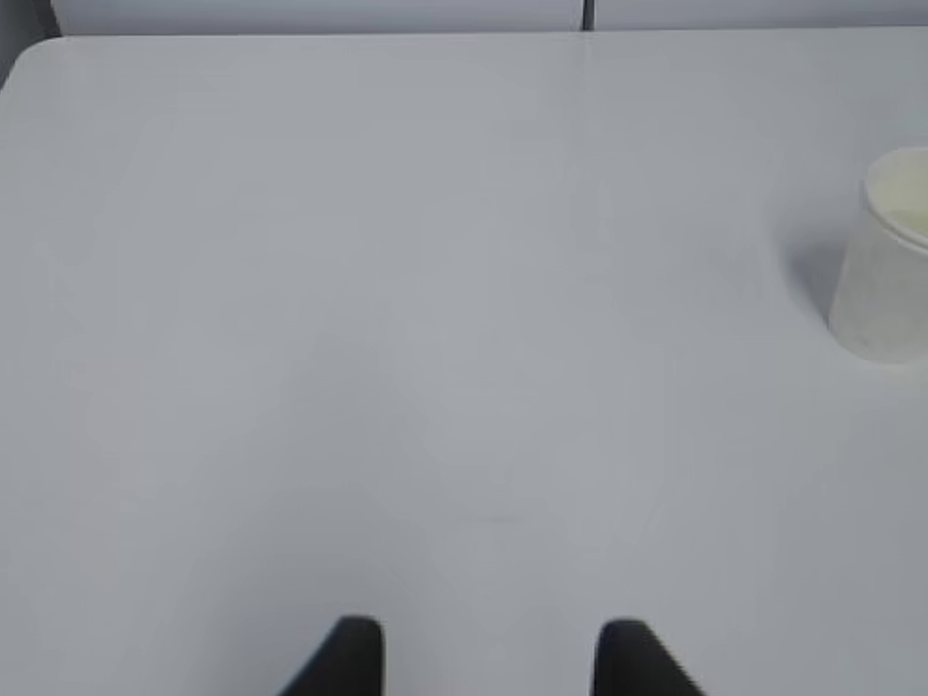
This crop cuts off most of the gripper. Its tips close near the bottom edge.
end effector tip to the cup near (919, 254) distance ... 35.4cm
